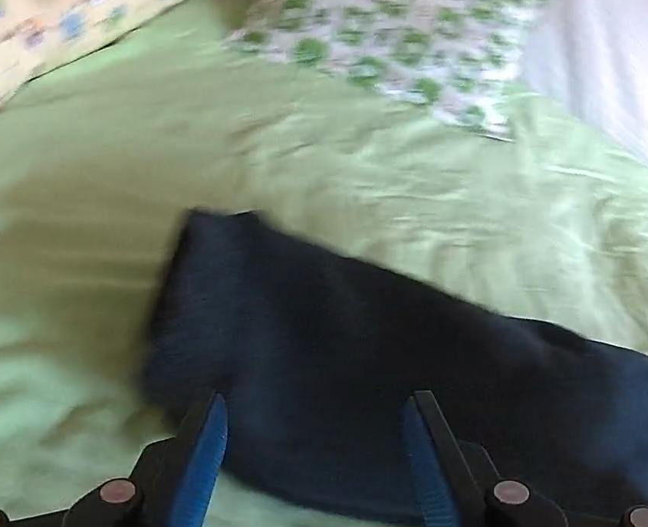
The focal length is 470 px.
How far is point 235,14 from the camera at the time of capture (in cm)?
51.9

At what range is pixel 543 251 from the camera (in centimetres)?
41.2

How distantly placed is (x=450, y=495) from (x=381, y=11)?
524 mm

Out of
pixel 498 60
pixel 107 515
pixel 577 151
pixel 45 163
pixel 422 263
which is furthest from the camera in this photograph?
pixel 577 151

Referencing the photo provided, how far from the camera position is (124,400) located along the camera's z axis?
0.606ft

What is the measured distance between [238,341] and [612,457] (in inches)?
9.21

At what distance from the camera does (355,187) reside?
37.1cm

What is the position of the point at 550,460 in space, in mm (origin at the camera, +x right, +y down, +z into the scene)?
(125, 106, 221)

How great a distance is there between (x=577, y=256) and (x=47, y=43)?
1.745ft

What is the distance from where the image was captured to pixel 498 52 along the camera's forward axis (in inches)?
20.07

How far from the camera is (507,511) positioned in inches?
2.69

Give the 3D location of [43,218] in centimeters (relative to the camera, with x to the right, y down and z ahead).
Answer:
(-16.2, -2.7, 23.8)

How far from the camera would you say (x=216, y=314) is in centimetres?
18.7

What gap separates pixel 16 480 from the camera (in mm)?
137

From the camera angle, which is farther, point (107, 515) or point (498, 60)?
point (498, 60)

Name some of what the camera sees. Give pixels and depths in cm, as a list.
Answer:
- green-and-white pillow [393, 18]: 48.4 cm

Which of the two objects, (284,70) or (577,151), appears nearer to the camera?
(284,70)

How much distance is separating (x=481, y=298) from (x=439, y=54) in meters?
0.316
